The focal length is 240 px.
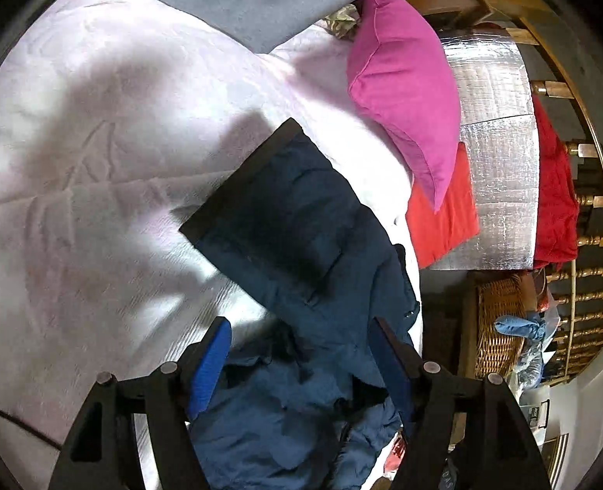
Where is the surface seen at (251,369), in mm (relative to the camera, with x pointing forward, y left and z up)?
(149, 35, -88)

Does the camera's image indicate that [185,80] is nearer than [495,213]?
Yes

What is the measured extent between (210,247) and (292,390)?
139mm

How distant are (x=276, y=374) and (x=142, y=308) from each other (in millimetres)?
109

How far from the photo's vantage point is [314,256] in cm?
15.1

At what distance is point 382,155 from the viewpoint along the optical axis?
1.293 feet

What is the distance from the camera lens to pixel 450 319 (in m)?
1.127

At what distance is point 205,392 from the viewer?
7.1 centimetres

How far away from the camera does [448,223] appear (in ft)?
2.530

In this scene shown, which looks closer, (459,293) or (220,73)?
(220,73)

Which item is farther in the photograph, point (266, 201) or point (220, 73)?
point (220, 73)

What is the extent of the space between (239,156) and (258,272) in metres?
0.107

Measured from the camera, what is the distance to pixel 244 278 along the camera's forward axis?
13.3 centimetres

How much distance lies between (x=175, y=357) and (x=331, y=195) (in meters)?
0.152

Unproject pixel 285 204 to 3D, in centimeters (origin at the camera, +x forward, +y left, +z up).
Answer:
(14.8, 1.0, 2.6)

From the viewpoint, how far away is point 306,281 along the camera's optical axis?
0.471 feet

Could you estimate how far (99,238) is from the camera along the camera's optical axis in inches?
3.59

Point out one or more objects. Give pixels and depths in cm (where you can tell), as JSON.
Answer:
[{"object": "red cushion", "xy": [442, 221], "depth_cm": 76.0}, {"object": "pale quilted bedspread", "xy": [104, 186], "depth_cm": 9.4}, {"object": "magenta pillow", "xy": [403, 89], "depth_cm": 22.4}, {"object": "wicker basket", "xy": [494, 349]}, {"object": "navy padded jacket", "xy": [298, 233]}]
